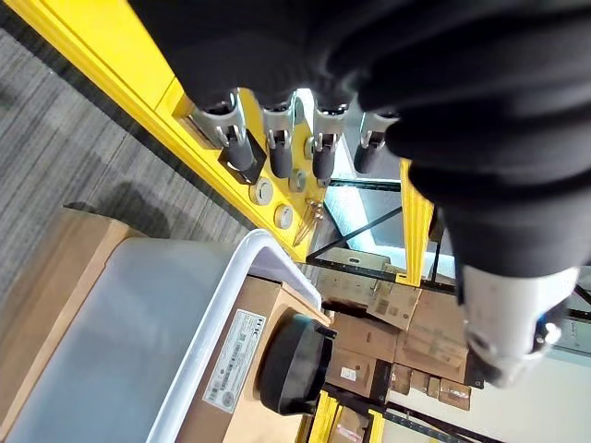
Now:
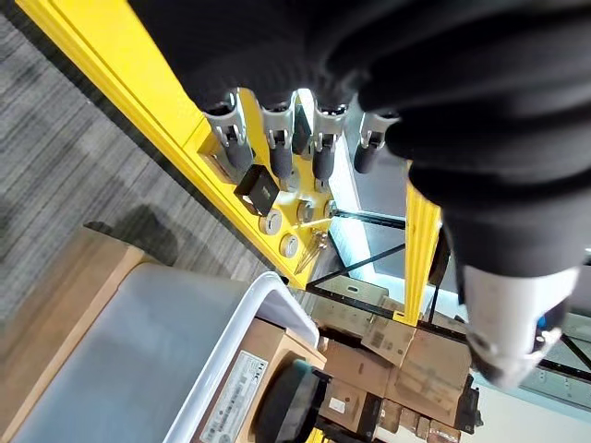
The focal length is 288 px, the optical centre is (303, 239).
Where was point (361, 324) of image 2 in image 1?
[365, 293]
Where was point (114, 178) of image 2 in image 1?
[89, 155]
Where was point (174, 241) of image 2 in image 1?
[163, 220]
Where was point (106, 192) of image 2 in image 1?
[83, 170]
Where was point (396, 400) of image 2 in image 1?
[405, 363]
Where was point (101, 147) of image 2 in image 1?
[71, 121]
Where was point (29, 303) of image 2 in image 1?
[17, 289]
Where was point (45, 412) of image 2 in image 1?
[45, 392]
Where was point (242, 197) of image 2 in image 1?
[227, 164]
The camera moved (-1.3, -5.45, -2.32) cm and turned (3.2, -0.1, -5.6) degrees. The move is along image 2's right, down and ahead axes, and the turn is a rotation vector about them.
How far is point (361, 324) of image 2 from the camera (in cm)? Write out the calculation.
In image 1: (365, 293)
Lens distortion: small
Corrected for the turn = (365, 293) rotated by (-3.2, 0.1, 5.6) degrees = (360, 316)
Disparity in y = 316 - 324 = -8 px, too small to triangulate
Depth ≈ 178.7 cm
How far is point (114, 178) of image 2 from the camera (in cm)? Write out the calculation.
In image 1: (89, 155)
Lens distortion: small
Corrected for the turn = (89, 155) rotated by (-3.2, 0.1, 5.6) degrees = (102, 152)
Disparity in y = 152 - 178 = -26 px
Pixels from centre = 152 - 239 = -87 px
Depth = (focal length · move down - pixels from centre · move ahead) / disparity = (288 · (-5.45) - (-87) · (-2.32)) / (-26) = (-1569.6 - 201.84) / (-26) = -1771.44 / (-26) = 68.1 cm
